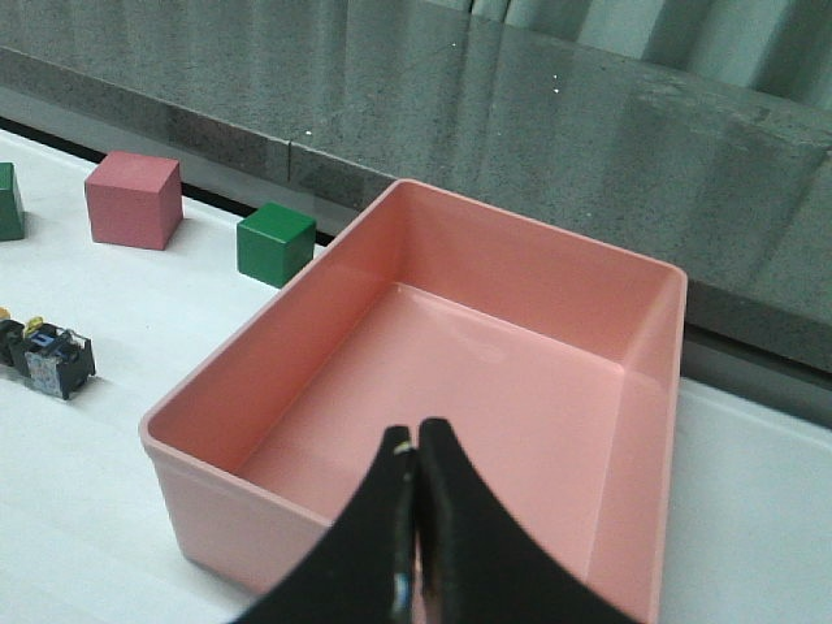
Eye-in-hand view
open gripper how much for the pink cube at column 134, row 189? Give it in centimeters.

Approximately 8.0 centimeters.

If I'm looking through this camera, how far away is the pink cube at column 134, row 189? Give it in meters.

Approximately 0.538 meters.

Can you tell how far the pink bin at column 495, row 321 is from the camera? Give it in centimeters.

Approximately 56.2 centimeters.

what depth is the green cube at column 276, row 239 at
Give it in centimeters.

Approximately 53.0 centimeters.

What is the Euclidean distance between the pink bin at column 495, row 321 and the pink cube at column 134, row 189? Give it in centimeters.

Approximately 32.6 centimeters.

